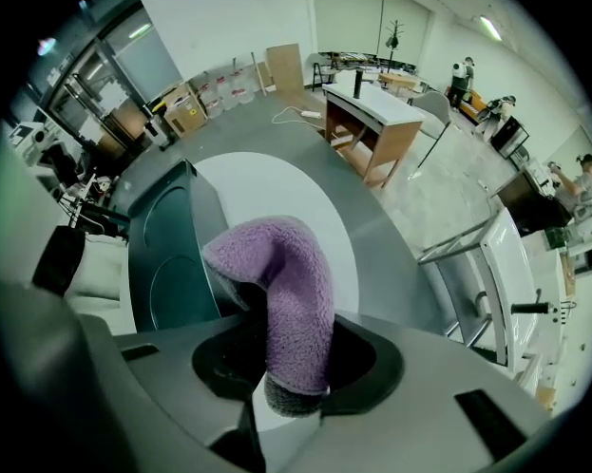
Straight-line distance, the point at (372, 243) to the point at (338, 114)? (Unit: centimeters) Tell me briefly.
Measured in 3D, the distance from the point at (372, 243) to the point at (338, 114) is 108.7 centimeters.
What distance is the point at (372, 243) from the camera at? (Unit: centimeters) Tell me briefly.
In camera coordinates, the point at (372, 243) has a depth of 82.3 centimeters.
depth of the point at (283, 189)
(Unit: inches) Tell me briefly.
From where the picture was taken, the point at (283, 189) is about 8.1 inches away.
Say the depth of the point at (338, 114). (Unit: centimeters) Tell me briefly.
The distance between the lens and the point at (338, 114) is 96.9 centimeters.
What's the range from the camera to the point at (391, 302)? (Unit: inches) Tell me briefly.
In this image, the depth of the point at (391, 302) is roughly 27.6 inches.
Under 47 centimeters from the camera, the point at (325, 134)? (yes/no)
no
